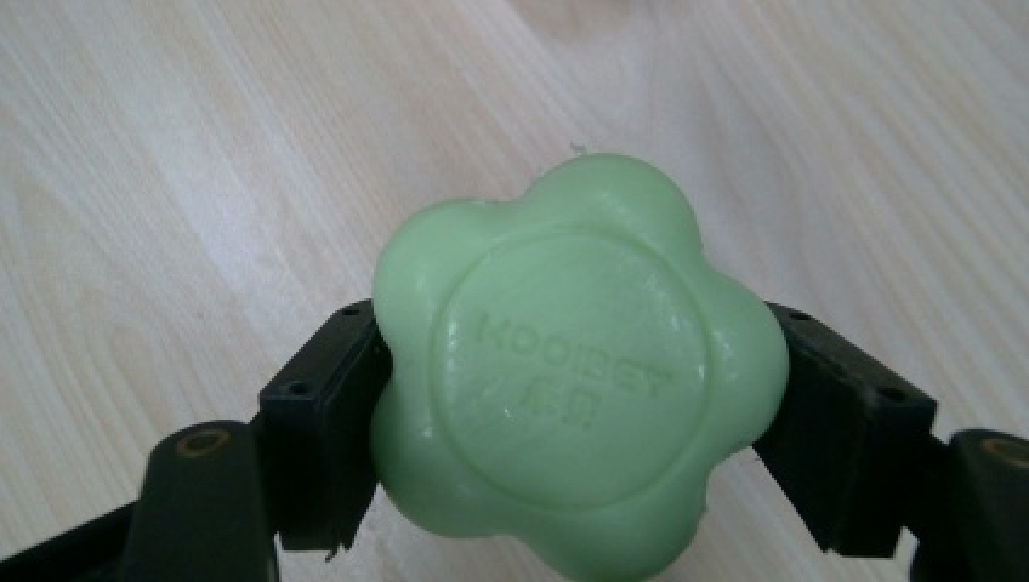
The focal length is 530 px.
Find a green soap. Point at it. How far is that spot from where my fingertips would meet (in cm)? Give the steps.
Where the fingertips would meet: at (555, 321), depth ≈ 11.2 cm
Green soap: at (590, 362), depth ≈ 7.0 cm
Forward = object depth - fingertip depth = 7.0 - 11.2 = -4.2 cm
Right of the fingertips ≈ 0.1 cm
Down from the fingertips ≈ 0.3 cm
Distance = √(forward² + right² + down²) = √((-4.2)² + 0.1² + 0.3²) = 4.2 cm
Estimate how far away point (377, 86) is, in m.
0.158
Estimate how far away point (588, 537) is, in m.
0.070
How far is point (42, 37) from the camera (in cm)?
16.0
